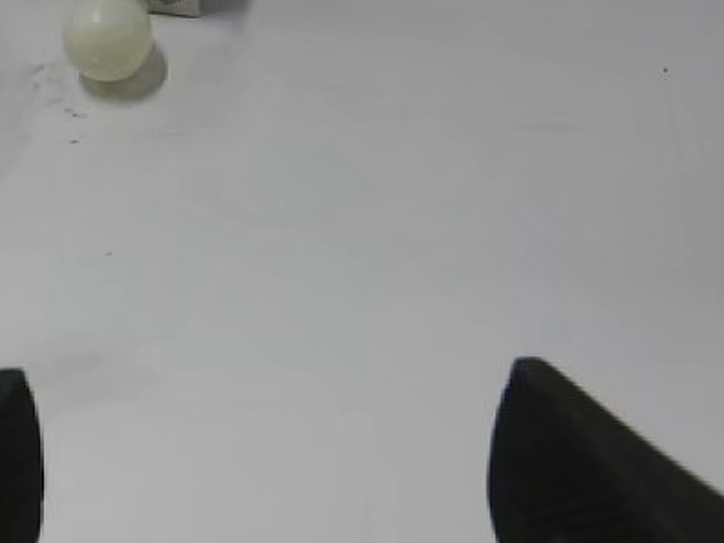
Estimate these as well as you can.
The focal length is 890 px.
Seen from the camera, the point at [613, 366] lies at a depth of 39.1 cm.
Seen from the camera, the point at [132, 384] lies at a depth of 36.3 cm.
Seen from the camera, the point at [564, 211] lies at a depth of 43.1 cm.
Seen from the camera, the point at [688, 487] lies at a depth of 9.2 cm.
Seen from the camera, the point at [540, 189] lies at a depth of 43.9 cm.
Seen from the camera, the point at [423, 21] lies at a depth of 52.1 cm.
